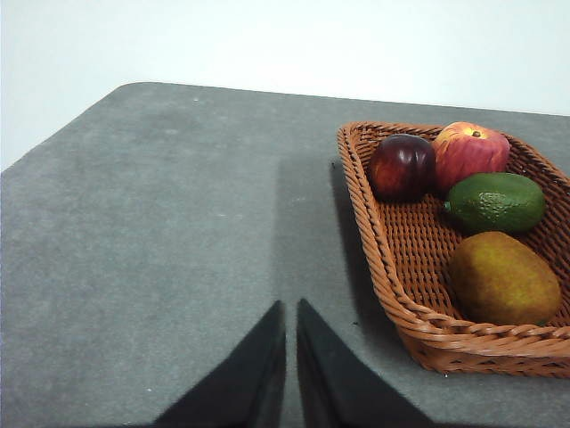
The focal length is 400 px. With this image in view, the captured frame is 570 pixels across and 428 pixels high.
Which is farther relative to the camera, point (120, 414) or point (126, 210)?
point (126, 210)

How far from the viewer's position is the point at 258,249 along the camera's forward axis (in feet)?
1.100

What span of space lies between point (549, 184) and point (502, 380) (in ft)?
0.652

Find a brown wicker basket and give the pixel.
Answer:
(401, 267)

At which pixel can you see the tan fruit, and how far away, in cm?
(503, 278), 24.6 cm

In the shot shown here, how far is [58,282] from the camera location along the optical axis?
28.6 centimetres

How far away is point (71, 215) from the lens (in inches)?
13.99

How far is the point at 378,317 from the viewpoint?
0.280 m

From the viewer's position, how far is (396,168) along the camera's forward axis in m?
0.366

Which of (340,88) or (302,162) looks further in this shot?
(340,88)

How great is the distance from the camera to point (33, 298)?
27.2 centimetres

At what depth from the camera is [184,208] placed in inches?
14.93

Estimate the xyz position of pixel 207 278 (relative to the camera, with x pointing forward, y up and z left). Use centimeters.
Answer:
(30.1, -4.8, 6.2)

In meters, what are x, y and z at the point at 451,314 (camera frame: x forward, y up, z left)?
(0.275, -0.068, -0.109)

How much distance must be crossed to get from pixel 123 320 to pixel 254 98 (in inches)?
19.30

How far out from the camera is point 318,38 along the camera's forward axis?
2.187ft

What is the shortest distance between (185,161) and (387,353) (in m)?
0.309

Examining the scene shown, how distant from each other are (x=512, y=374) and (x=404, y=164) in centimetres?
18.7

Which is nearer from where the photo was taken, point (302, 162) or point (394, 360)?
point (394, 360)
